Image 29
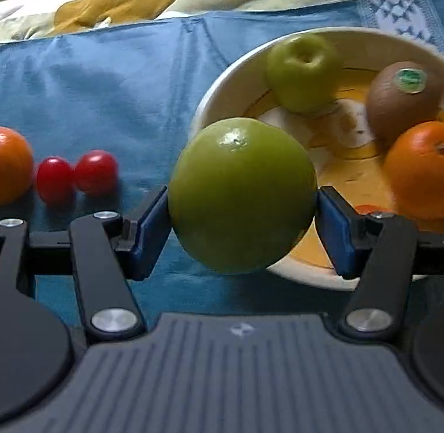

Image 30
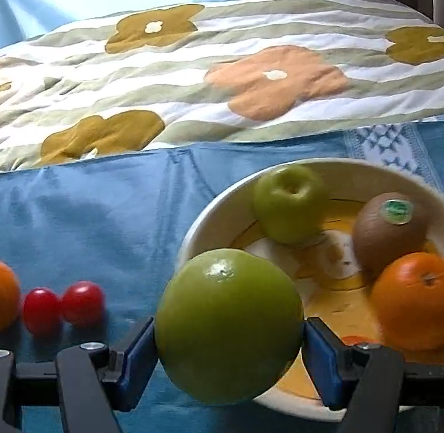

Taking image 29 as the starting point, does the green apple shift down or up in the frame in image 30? down
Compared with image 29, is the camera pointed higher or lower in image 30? higher
